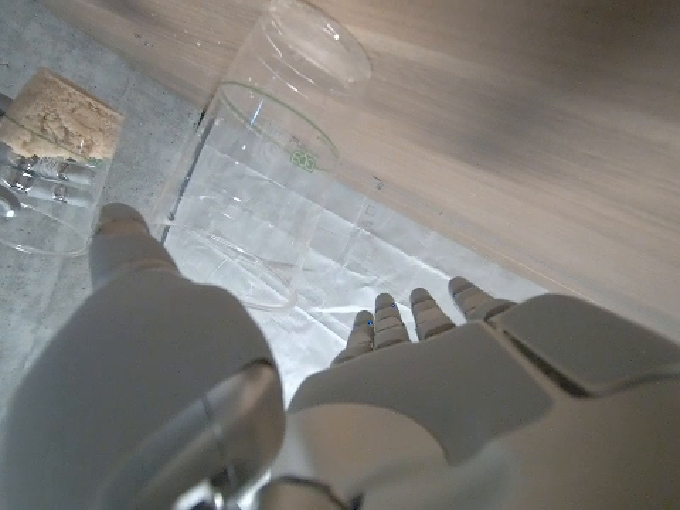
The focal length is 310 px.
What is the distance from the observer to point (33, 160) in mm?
254

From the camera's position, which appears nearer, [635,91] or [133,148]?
[635,91]

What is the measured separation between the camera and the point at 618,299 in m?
0.372

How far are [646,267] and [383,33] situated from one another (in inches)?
9.26

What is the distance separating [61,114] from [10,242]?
2.809 feet

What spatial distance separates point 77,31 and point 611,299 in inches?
45.31

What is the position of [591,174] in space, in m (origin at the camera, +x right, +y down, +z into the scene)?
(0.116, -0.034, 0.150)

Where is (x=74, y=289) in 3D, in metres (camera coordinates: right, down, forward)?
(-0.854, 0.103, 0.990)

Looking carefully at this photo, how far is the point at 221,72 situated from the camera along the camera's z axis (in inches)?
14.36

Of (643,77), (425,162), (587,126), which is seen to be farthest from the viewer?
(425,162)

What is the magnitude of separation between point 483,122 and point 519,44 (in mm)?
58

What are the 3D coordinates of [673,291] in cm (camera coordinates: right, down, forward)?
(25.3, 2.6, 24.5)

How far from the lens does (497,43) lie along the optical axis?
0.343ft

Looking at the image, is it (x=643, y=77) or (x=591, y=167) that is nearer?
(x=643, y=77)

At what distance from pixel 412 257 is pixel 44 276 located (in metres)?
1.053

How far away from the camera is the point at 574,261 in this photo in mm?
316

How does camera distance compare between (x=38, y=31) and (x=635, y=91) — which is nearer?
(x=635, y=91)

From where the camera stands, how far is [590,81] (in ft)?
0.326

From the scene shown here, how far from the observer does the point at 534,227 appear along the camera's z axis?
0.913 ft

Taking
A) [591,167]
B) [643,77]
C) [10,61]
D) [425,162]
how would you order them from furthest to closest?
[10,61] > [425,162] > [591,167] > [643,77]

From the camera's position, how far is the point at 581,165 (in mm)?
146

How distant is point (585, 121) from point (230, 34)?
0.227 metres

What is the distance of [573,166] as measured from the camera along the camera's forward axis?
0.151 metres
